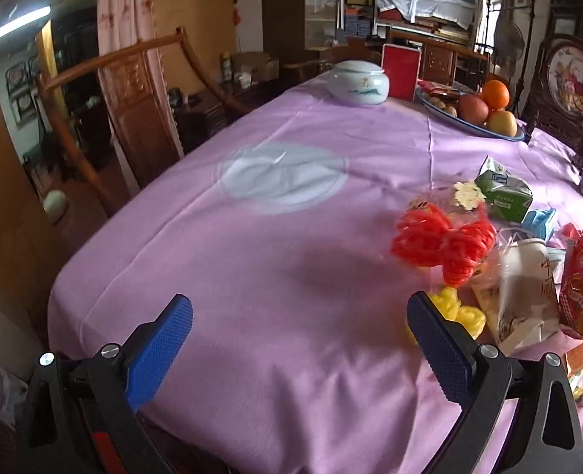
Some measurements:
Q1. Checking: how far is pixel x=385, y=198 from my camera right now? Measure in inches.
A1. 10.7 inches

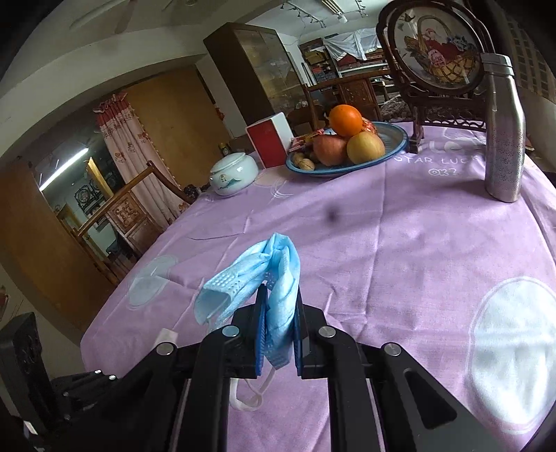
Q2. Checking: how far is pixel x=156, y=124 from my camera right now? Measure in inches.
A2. 63.4 inches

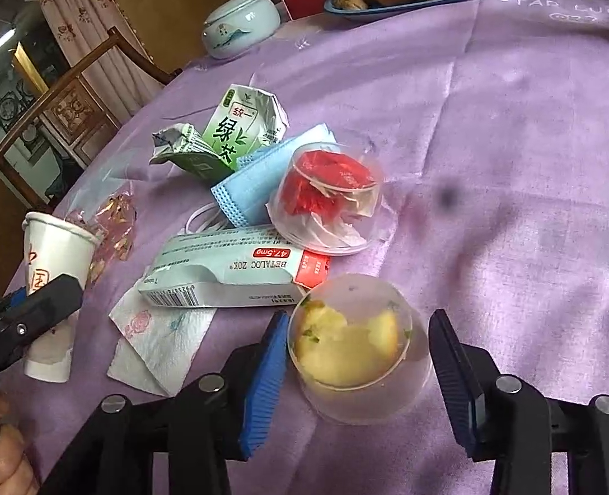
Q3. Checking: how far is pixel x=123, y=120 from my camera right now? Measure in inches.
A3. 67.3 inches

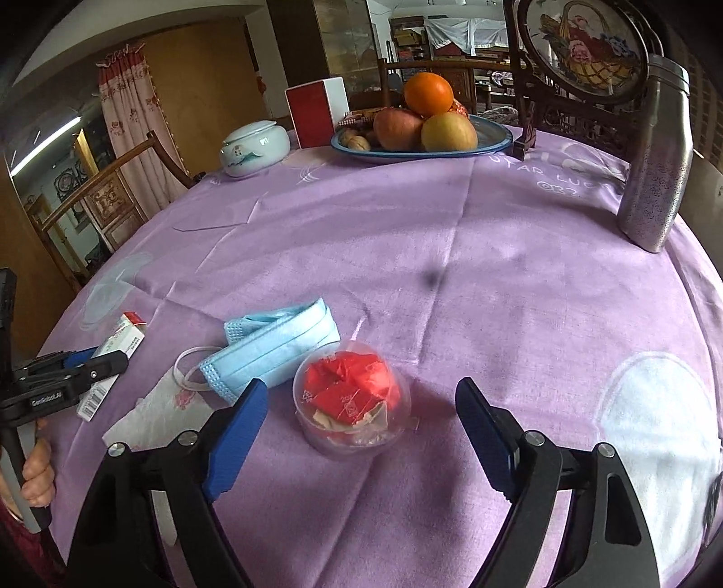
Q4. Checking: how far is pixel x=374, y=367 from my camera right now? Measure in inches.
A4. 4.6 inches

